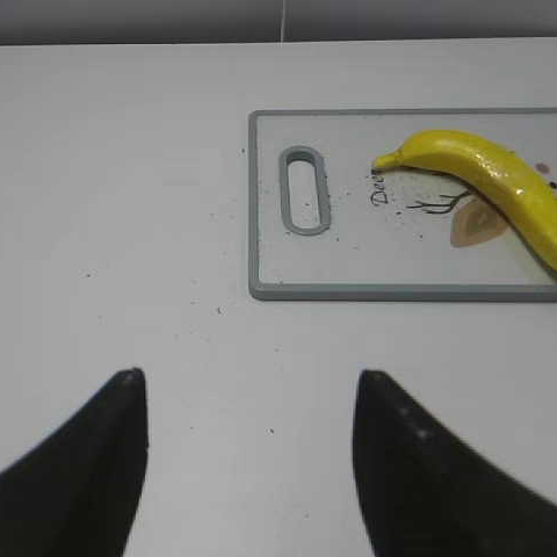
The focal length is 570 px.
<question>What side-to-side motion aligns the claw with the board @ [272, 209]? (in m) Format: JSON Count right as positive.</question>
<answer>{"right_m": 0.023}</answer>
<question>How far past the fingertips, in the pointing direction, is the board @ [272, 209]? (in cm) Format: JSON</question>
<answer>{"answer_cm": 35.7}</answer>
